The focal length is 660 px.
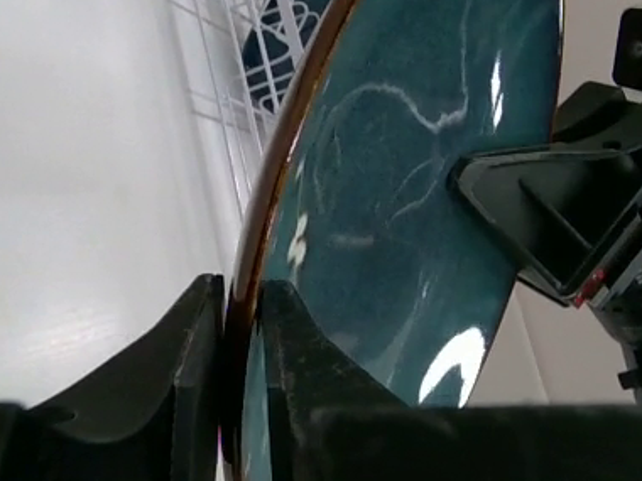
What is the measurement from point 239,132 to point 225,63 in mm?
76

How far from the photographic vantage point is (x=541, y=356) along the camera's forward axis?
86.5 centimetres

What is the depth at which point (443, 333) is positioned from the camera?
26.7cm

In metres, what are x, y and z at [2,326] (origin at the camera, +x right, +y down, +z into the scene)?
(-0.164, 0.044, 0.329)

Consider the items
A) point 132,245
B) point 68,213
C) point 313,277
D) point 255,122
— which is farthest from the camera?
point 255,122

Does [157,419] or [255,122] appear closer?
[157,419]

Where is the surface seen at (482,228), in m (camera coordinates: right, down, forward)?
(0.066, -0.005, 0.277)

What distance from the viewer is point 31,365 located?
0.339 metres

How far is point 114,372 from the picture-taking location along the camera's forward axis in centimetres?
9.0

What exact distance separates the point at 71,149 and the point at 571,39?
25.50 inches

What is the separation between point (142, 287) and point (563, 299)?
0.265 meters

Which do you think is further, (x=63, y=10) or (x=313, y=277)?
(x=63, y=10)

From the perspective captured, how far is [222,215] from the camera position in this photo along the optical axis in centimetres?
55.5

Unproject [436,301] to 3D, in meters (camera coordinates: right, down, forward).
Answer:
(0.044, 0.023, 0.259)

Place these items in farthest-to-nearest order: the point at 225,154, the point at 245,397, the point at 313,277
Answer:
1. the point at 225,154
2. the point at 313,277
3. the point at 245,397

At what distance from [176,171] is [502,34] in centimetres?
32.9

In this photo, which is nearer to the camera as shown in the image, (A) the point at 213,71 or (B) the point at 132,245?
(B) the point at 132,245

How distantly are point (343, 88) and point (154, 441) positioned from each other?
13.4 cm

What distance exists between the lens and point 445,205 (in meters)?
0.252

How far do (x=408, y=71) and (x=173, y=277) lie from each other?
0.305 metres

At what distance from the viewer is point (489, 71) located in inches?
9.56

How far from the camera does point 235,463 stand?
135mm

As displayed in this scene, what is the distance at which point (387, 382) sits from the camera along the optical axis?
0.786ft
